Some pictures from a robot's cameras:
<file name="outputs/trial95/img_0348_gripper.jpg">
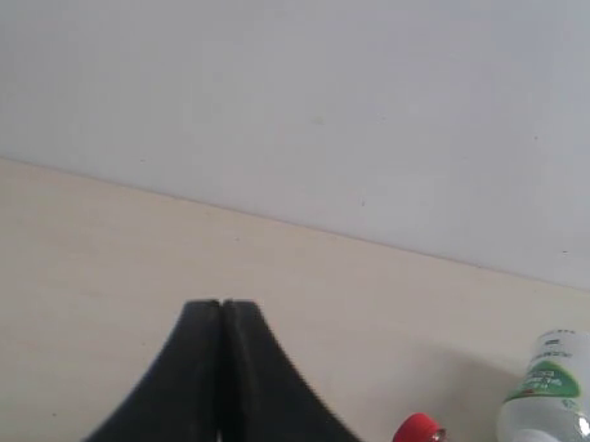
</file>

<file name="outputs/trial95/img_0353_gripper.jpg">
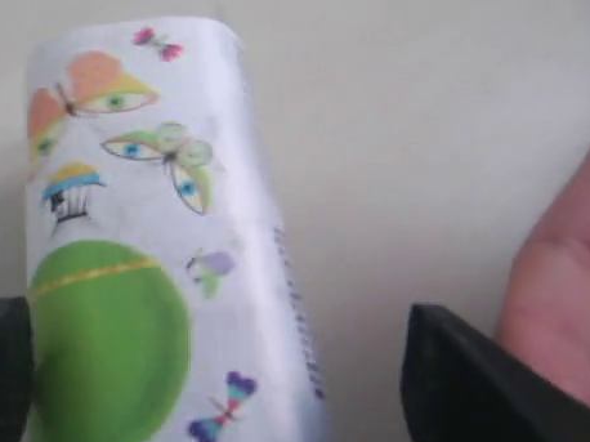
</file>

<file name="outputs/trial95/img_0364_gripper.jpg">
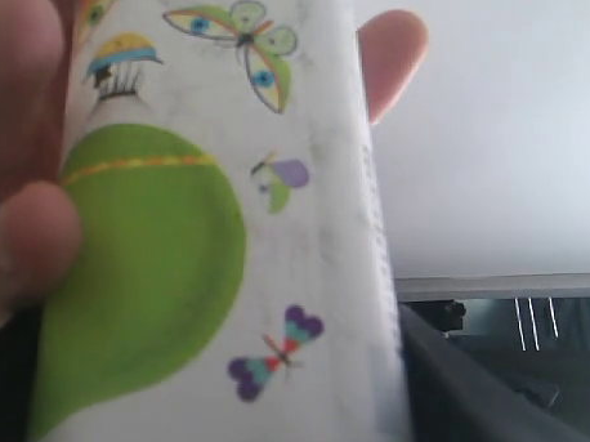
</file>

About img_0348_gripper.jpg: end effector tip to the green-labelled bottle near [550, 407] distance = 0.388 metres
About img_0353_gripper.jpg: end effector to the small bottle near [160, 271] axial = 0.011 metres
